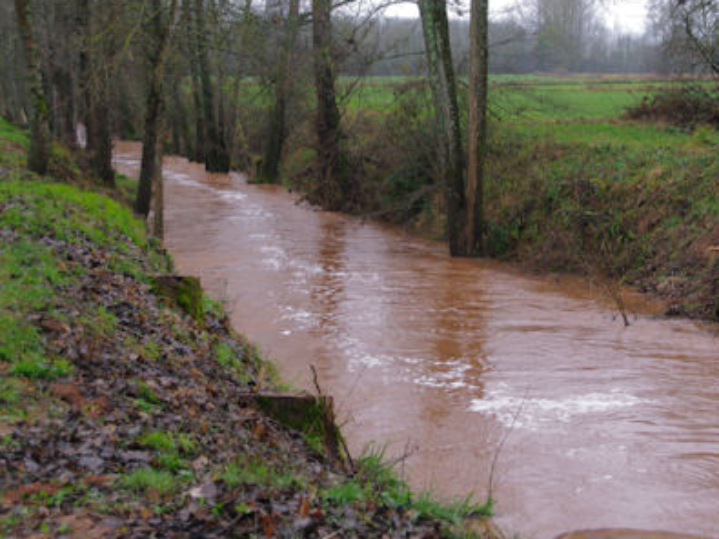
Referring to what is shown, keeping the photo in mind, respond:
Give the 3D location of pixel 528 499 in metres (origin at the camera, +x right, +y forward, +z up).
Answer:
(1.34, 6.94, -1.82)

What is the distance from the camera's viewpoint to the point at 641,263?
16.1 m

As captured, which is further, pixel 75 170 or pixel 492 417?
pixel 75 170

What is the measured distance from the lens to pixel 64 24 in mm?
26647

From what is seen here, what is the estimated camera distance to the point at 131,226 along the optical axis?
620 inches

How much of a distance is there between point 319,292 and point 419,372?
5.14 metres

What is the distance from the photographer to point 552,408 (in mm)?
9271

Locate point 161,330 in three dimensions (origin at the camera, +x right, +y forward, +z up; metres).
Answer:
(-1.94, 8.91, -0.60)

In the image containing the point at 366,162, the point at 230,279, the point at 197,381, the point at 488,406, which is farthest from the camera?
the point at 366,162

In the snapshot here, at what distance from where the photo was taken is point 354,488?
569 centimetres

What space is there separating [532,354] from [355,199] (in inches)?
593

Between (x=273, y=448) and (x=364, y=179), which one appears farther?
(x=364, y=179)

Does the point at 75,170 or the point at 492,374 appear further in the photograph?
the point at 75,170

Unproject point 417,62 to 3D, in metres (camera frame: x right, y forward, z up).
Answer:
(1.41, 21.35, 4.99)

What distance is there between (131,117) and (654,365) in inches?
1833

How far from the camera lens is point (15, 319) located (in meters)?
7.75

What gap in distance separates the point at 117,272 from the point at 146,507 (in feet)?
20.6

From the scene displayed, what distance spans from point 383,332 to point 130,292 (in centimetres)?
407

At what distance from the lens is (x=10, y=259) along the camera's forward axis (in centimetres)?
1004

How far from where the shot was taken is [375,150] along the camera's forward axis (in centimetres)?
2530

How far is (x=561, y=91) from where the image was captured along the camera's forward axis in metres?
34.6

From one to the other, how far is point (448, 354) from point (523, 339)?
1316mm

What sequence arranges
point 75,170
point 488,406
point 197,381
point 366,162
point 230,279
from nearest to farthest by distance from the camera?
point 197,381, point 488,406, point 230,279, point 75,170, point 366,162
